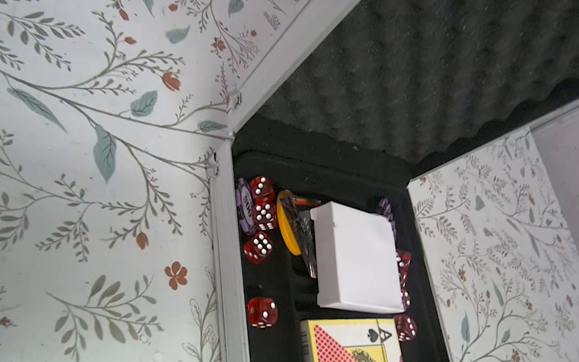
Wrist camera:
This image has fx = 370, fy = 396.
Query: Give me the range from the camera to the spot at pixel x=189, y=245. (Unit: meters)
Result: That's 0.251 m.
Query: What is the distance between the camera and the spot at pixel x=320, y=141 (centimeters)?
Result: Roughly 31.7 cm from the viewpoint.
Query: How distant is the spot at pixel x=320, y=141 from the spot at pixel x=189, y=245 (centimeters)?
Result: Looks like 13.7 cm.
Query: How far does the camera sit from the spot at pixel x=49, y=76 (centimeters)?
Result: 24.0 cm or so.
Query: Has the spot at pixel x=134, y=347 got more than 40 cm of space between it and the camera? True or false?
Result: False
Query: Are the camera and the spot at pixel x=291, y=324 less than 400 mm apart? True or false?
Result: True
